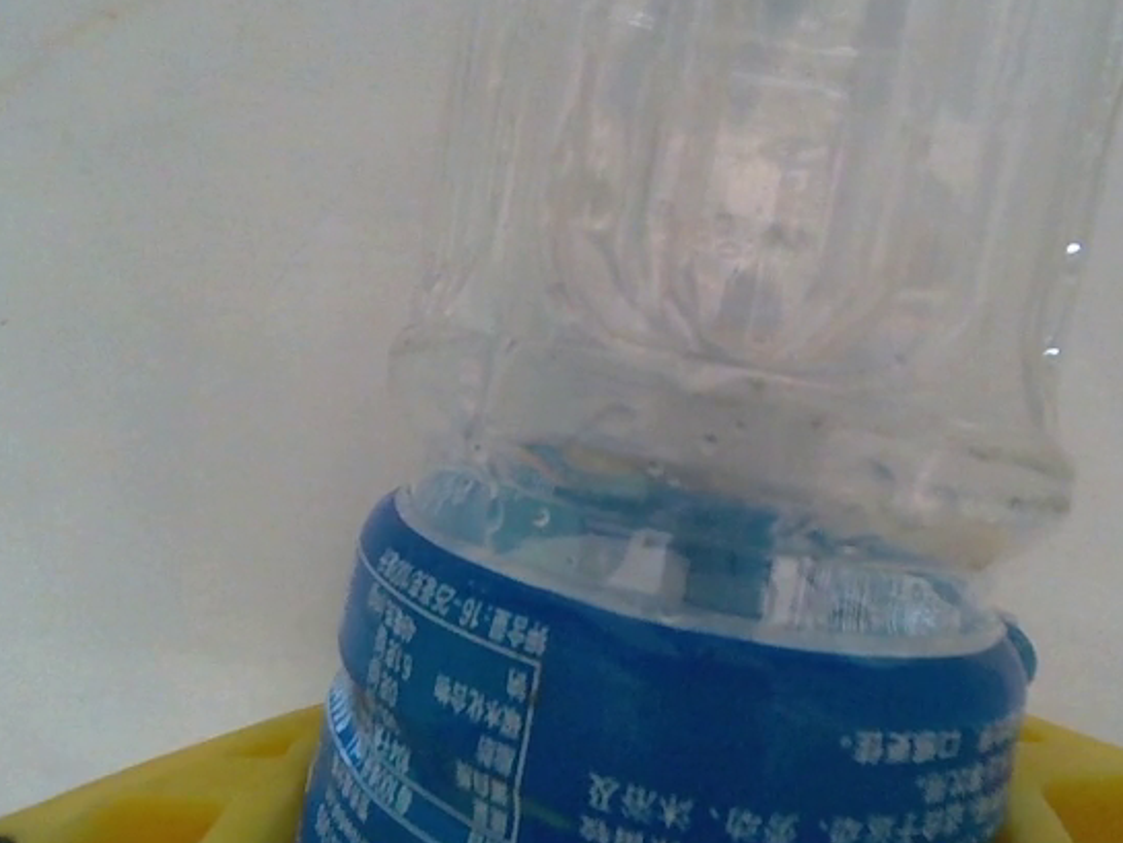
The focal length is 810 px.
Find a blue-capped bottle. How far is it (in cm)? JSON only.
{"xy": [683, 681], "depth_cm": 5.5}
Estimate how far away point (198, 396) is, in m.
0.112
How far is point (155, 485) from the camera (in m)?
0.112
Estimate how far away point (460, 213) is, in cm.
11.0
